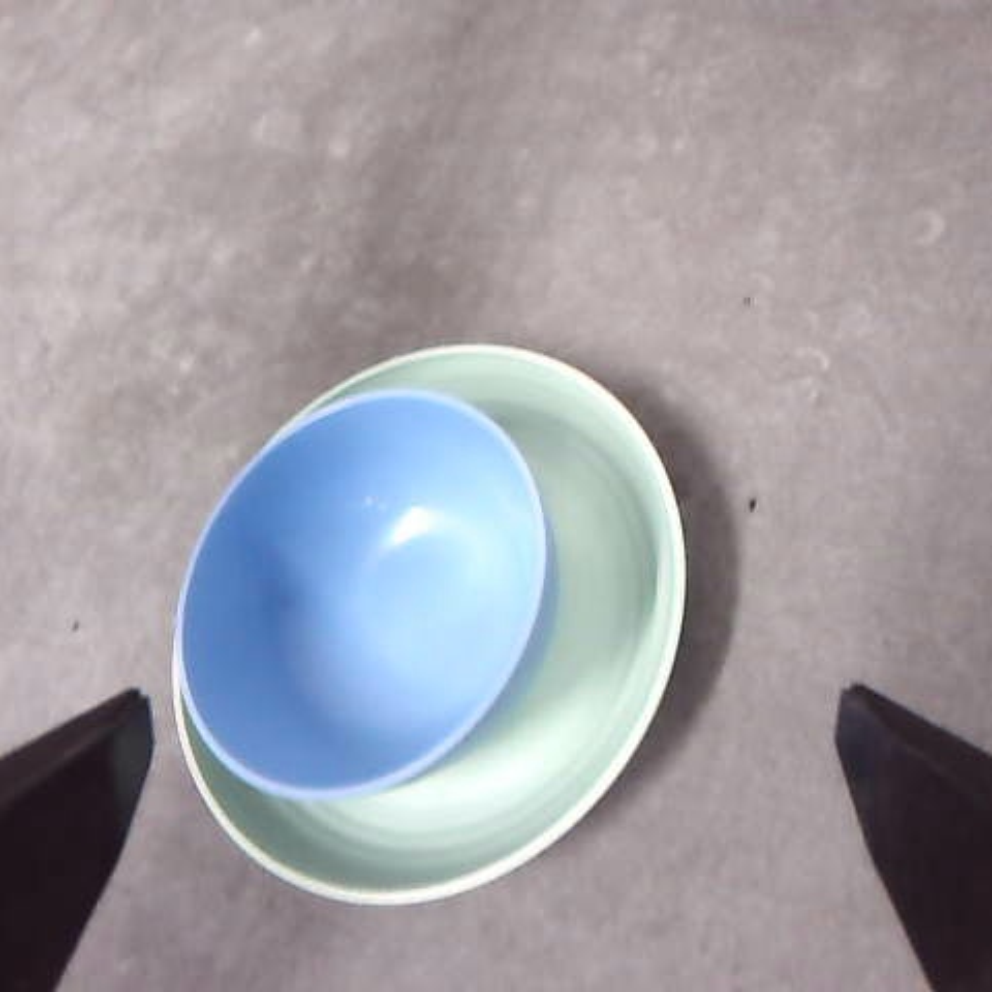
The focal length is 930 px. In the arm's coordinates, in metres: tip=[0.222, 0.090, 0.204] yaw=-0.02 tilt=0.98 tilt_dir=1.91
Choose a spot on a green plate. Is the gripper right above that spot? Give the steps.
Green plate: pixel (447, 831)
Where the gripper would land: (786, 890)
Offset right in the image: about -0.106 m
Offset up in the image: about 0.022 m
Image right, in the arm's axes = (cos(yaw), sin(yaw)) = (cos(-0.02), sin(-0.02)) = (1.000, -0.020)
Image up, in the arm's axes = (-sin(yaw), cos(yaw)) = (0.020, 1.000)
Move = offset right * image right + offset up * image up = -0.106 * (1.000, -0.020) + 0.022 * (0.020, 1.000) = (-0.106, 0.024) m
New position = tip + move = (0.222, 0.090) + (-0.106, 0.024) = (0.116, 0.114) m
Distance to move = sqrt((-0.106)^2 + 0.024^2) = 0.109 m
Lined up (within 0.02 m)? 0.109 >= 0.02, so no
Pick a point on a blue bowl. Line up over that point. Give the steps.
Blue bowl: pixel (360, 600)
Where the gripper would land: (786, 890)
Offset right in the image: about -0.140 m
Offset up in the image: about 0.106 m
Image right, in the arm's axes = (cos(yaw), sin(yaw)) = (cos(-0.02), sin(-0.02)) = (1.000, -0.020)
Image up, in the arm's axes = (-sin(yaw), cos(yaw)) = (0.020, 1.000)
Move = offset right * image right + offset up * image up = -0.140 * (1.000, -0.020) + 0.106 * (0.020, 1.000) = (-0.138, 0.109) m
New position = tip + move = (0.222, 0.090) + (-0.138, 0.109) = (0.084, 0.199) m
Distance to move = sqrt((-0.138)^2 + 0.109^2) = 0.176 m
Already lined up (within 0.02 m)? 0.176 >= 0.02, so no
